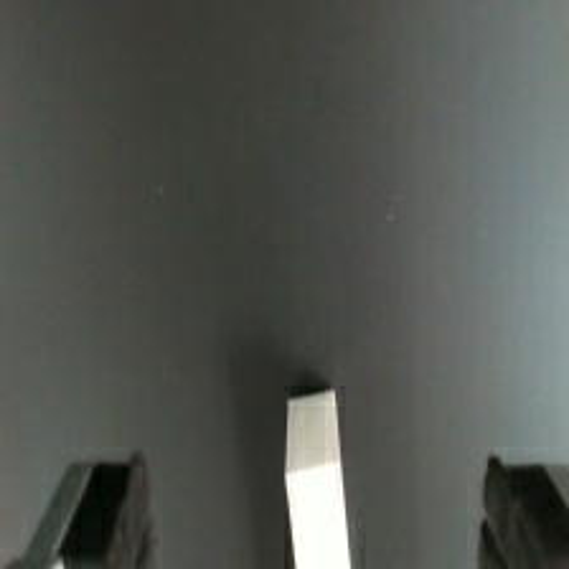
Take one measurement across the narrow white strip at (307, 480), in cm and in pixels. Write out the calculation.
Physical size ≈ 2.1 cm
Edge pixels: (285, 483), (341, 478)
Size in pixels = √((341 - 285)² + (483 - 478)²) = 56 px
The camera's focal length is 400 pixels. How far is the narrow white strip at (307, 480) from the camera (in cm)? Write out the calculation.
Distance = focal length · physical size / size in pixels = 400 · 2.1 / 56 = 15.0 cm
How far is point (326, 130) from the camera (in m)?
0.154
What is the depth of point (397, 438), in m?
0.180
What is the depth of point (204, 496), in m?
0.191
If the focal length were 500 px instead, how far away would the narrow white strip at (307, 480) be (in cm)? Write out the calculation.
Distance = focal length · physical size / size in pixels = 500 · 2.1 / 56 = 18.8 cm
